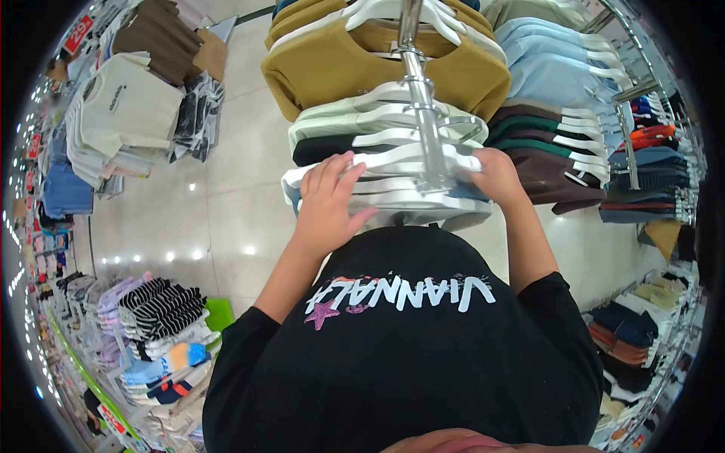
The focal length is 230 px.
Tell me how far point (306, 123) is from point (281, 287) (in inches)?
12.94

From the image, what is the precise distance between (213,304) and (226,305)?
151 millimetres

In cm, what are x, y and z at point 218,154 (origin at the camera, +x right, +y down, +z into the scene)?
(-115.4, -64.4, 156.8)

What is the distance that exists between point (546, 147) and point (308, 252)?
608 mm

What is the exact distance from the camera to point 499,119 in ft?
1.582

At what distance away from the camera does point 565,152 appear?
1.295ft

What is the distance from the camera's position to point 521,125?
45.6 cm

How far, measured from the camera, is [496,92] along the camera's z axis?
1.134ft

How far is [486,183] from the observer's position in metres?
0.365

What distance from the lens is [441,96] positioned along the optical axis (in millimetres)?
411

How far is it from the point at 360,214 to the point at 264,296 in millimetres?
209

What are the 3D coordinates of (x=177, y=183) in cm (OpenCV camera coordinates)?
(-159.5, -43.5, 155.2)

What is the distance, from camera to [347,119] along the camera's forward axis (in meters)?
0.402

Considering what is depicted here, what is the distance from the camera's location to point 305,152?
0.501 meters

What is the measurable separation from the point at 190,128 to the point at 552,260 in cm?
199.1

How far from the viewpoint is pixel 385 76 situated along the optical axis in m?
0.369

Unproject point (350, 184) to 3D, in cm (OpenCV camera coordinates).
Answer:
(-1.2, -6.9, 32.7)
